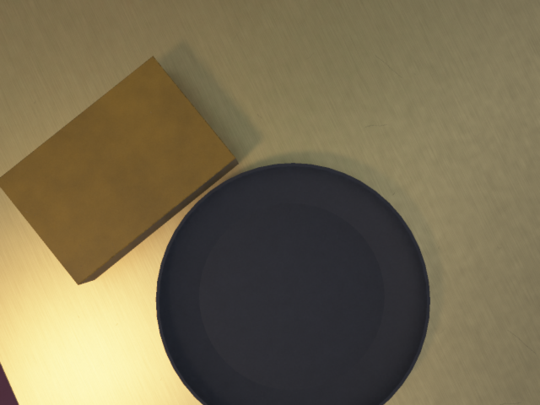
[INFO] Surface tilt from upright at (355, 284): 90 degrees
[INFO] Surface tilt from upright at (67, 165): 90 degrees
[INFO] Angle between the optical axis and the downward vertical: 2 degrees
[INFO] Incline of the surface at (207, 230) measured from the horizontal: 22 degrees
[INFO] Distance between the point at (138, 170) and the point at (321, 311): 23.2 centimeters
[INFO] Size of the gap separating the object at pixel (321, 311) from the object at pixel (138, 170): 0.7 centimeters
